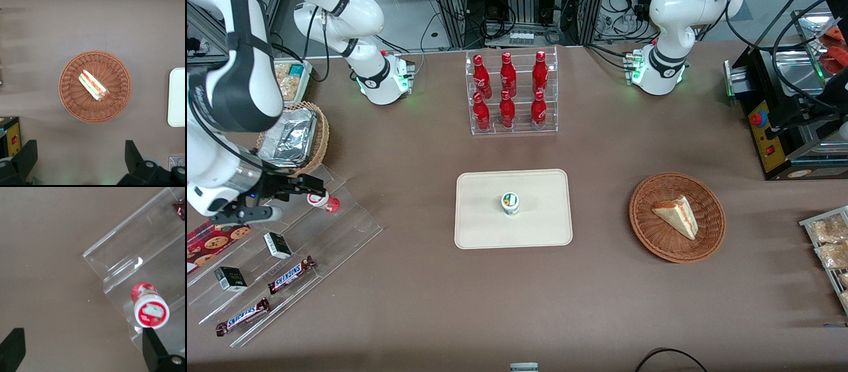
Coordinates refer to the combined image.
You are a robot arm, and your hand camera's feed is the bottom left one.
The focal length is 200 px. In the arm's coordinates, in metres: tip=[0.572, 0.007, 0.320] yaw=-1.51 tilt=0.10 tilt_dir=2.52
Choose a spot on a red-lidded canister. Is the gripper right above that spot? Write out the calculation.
Red-lidded canister: pixel (150, 309)
Where the gripper would land: (102, 253)
Offset right in the picture ≈ 0.082 m
Offset up in the picture ≈ -0.061 m
Picture right, in the arm's axes = (cos(yaw), sin(yaw)) = (cos(-1.51), sin(-1.51)) = (0.061, -0.998)
Picture up, in the arm's axes = (-sin(yaw), cos(yaw)) = (0.998, 0.061)
Move = offset right × picture right + offset up × picture up = 0.082 × (0.061, -0.998) + (-0.061) × (0.998, 0.061) = (-0.056, -0.086) m
Goal = tip + move = (0.572, 0.007) + (-0.056, -0.086) = (0.516, -0.079) m
Distance to move = √((-0.056)² + (-0.086)²) = 0.103 m
Lined up (within 0.02 m)? 0.103 ≥ 0.02, so no
